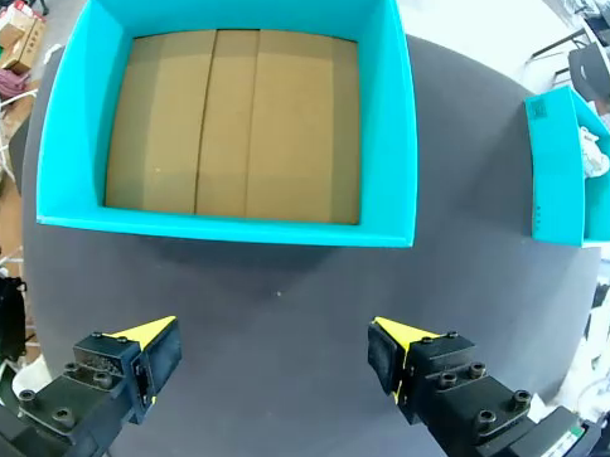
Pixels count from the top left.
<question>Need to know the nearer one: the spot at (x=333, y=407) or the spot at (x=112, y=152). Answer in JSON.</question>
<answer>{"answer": "spot at (x=112, y=152)"}</answer>
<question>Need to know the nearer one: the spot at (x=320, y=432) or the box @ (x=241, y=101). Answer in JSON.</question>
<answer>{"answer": "box @ (x=241, y=101)"}</answer>
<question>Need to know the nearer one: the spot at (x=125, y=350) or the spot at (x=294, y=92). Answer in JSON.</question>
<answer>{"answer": "spot at (x=125, y=350)"}</answer>
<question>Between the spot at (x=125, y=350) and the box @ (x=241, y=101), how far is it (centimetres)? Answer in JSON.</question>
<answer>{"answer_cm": 33.0}</answer>
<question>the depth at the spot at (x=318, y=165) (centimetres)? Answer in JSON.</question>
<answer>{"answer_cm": 33.7}</answer>
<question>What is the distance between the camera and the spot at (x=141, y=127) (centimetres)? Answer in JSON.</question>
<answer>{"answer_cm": 30.2}</answer>
